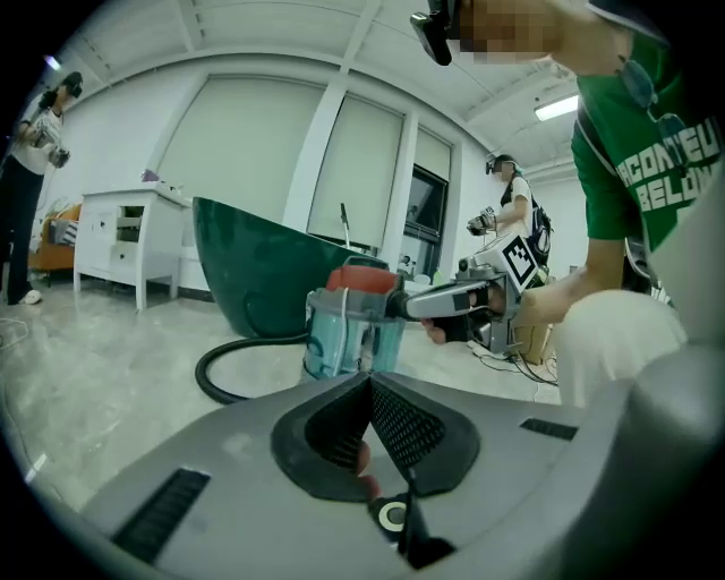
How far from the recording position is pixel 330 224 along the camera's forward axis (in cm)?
159.7

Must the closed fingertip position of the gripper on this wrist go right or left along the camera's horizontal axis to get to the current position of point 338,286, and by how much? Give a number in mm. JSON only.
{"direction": "left", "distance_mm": 78}

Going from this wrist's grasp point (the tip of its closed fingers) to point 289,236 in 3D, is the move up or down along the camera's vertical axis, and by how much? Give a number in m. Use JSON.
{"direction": "up", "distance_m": 0.282}

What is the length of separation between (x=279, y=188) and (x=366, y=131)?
47.09 inches

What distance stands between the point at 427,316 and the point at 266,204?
168.4 cm

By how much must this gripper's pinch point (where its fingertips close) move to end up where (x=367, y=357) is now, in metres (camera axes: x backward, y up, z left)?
(-0.313, -0.124, 0.003)

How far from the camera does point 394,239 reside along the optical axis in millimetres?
1653

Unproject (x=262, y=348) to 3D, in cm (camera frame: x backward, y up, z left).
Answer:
(-70.8, -28.0, 48.2)

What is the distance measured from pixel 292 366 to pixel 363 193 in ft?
5.529

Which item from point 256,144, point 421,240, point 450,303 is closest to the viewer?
point 450,303

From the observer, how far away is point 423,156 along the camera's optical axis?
6.023ft

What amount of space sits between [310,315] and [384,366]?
0.255m

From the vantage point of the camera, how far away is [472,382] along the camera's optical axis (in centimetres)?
69.3

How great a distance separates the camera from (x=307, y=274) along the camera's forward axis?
79.9 centimetres

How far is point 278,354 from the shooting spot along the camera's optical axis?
700mm

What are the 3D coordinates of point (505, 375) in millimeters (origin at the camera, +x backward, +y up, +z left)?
(-750, -494, -790)

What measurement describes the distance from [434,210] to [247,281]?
7.342 feet

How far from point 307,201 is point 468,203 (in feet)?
6.413

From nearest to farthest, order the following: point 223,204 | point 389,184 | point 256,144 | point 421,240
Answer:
point 223,204 < point 256,144 < point 389,184 < point 421,240

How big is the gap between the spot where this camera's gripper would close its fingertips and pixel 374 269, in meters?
0.329

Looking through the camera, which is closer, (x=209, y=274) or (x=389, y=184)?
(x=209, y=274)

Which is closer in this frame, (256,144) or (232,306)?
(232,306)

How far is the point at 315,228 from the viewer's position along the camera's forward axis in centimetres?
155.4

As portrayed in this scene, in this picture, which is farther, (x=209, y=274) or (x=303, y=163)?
(x=303, y=163)

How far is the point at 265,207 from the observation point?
133.2cm

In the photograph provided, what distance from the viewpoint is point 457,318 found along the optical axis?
0.739ft

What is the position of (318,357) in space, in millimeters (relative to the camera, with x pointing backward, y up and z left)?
(-440, -188, 127)
